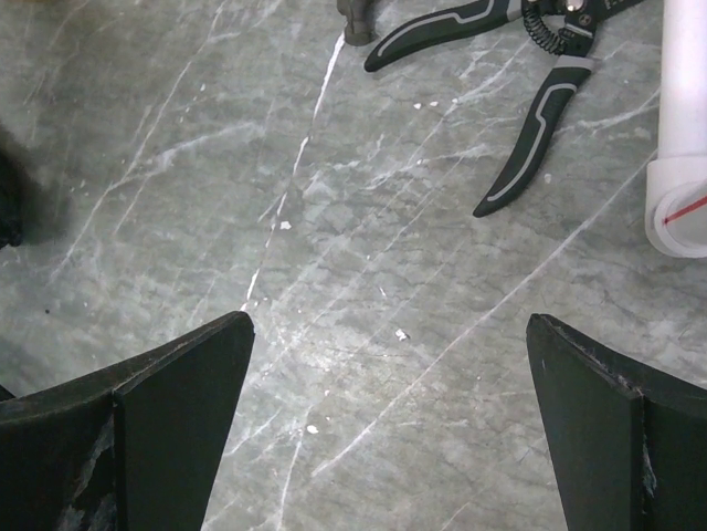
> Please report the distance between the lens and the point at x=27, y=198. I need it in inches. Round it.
~18 inches.
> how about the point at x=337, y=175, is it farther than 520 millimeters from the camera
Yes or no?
No.
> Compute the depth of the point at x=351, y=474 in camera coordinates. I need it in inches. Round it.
~13 inches.
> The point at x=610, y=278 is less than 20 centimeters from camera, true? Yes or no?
No.
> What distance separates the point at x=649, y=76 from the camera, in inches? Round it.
~9 inches.
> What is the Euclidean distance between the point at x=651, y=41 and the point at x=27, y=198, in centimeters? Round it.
~51 centimeters.
